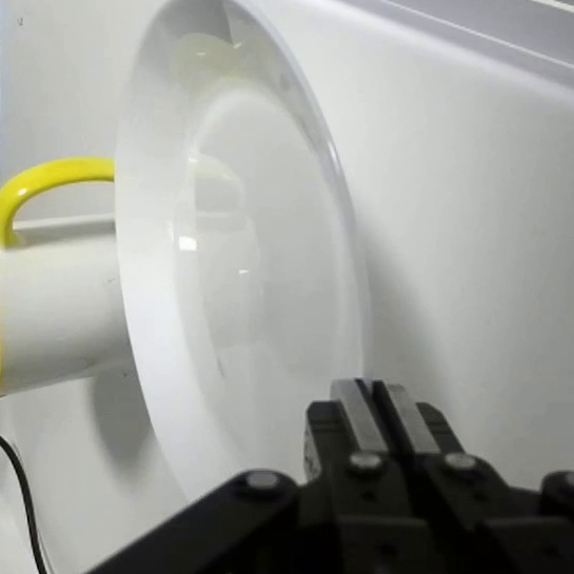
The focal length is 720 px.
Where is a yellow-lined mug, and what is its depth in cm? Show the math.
Position in the image: (35, 289)
Opposite edges: (25, 171), (44, 384)
Apparent size = √((44 - 25)² + (384 - 171)²) = 214 px
Actual size ≈ 9.4 cm
Distance from the camera = focal length · actual size / apparent size = 720 · 9.4 / 214 = 31.6 cm
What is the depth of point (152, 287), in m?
0.29
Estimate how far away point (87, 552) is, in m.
0.57
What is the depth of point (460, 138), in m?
0.21
